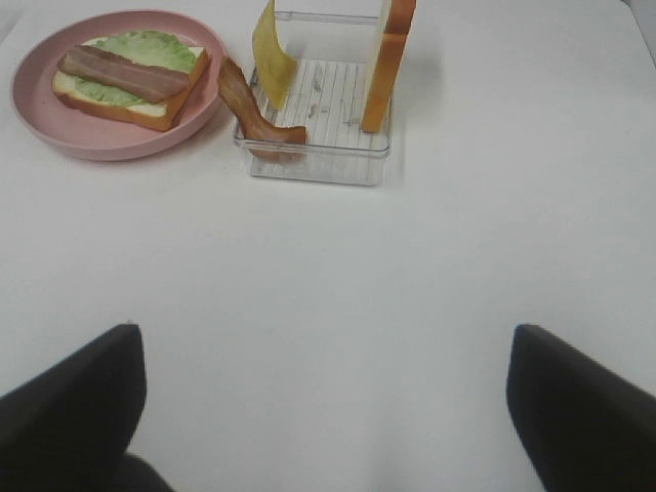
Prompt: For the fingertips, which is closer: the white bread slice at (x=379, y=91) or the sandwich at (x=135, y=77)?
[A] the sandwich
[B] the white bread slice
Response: B

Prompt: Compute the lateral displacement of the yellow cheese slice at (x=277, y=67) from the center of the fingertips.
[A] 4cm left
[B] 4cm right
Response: A

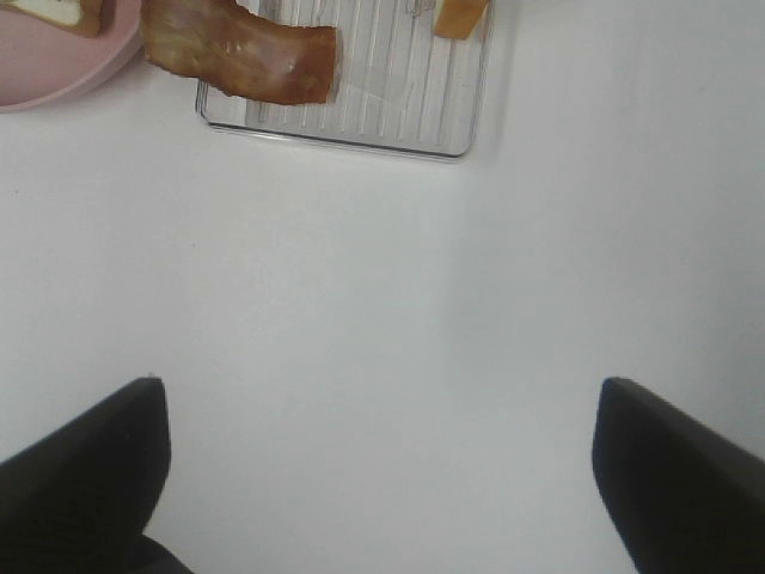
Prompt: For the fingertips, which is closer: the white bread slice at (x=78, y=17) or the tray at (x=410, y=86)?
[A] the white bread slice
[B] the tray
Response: B

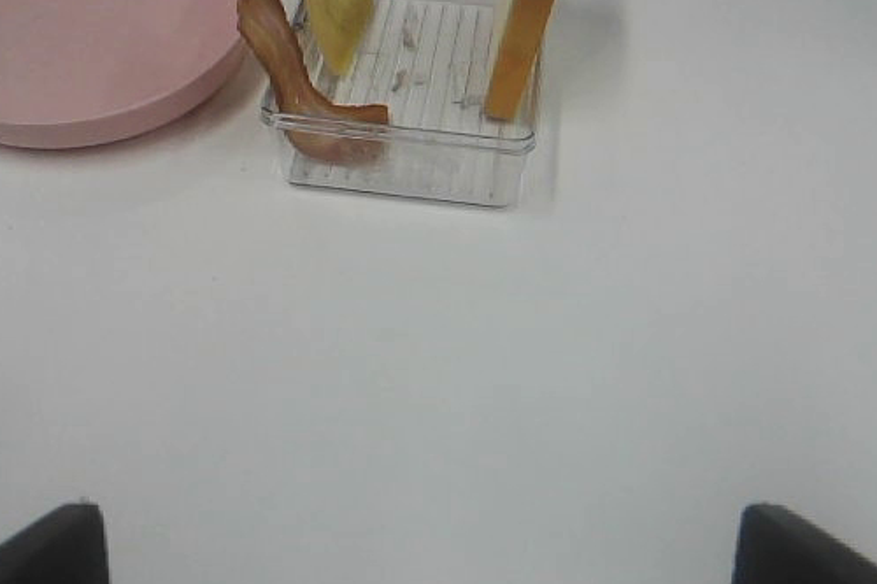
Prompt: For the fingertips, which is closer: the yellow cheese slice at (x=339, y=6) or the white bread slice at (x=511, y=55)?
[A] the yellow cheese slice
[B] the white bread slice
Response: B

